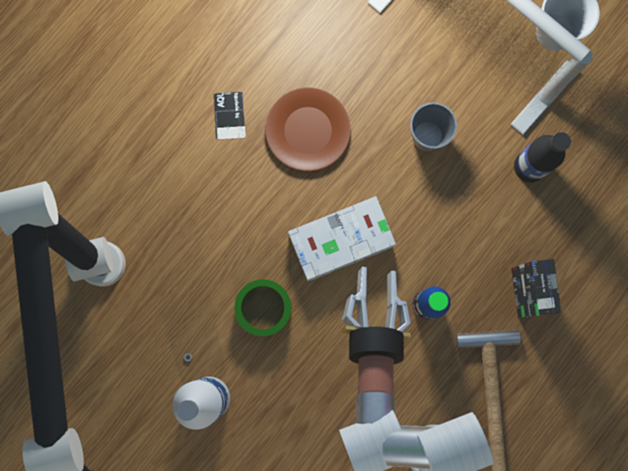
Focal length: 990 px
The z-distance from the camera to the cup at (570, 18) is 1.7 m.
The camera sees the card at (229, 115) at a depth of 1.8 m.
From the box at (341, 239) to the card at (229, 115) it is 0.3 m.
